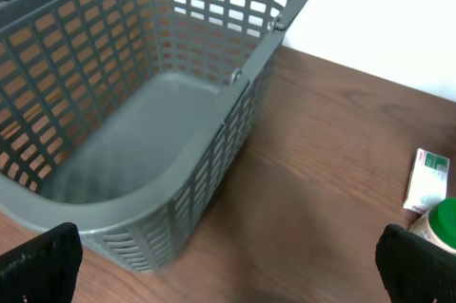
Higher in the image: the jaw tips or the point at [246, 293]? The jaw tips are higher in the image.
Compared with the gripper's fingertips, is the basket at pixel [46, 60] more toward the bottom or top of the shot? The basket at pixel [46, 60] is nearer the top of the shot than the gripper's fingertips.
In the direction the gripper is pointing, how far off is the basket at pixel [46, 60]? 319 mm along the approach axis.
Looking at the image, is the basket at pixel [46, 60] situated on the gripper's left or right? Should be left.
